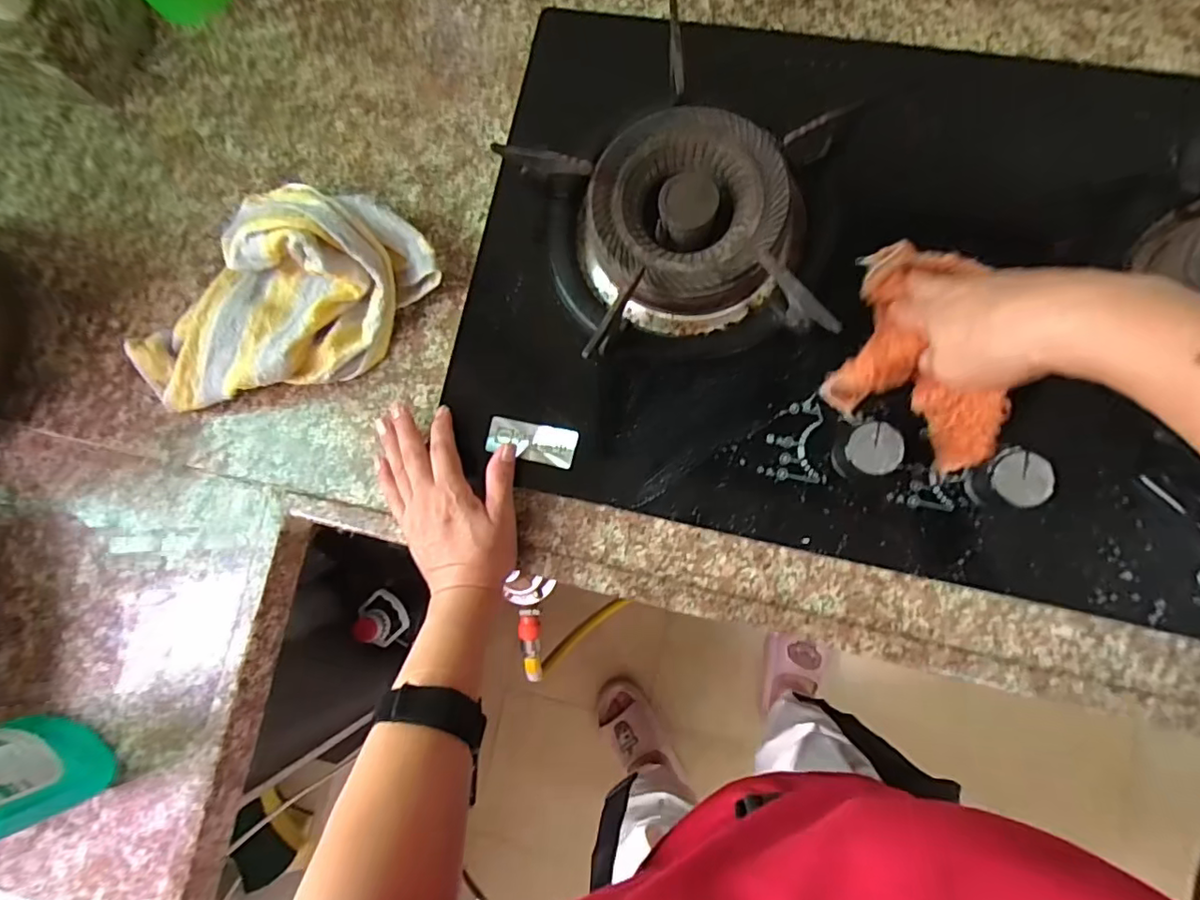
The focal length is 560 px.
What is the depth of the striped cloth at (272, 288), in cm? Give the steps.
Edge pixels: (361, 194), (178, 412)
True span ≈ 22.8 cm
Apparent span = √((361 − 178)² + (412 − 194)²) = 285 px
Distance = focal length × true span / apparent span = 560 × 22.8 / 285 = 44.8 cm
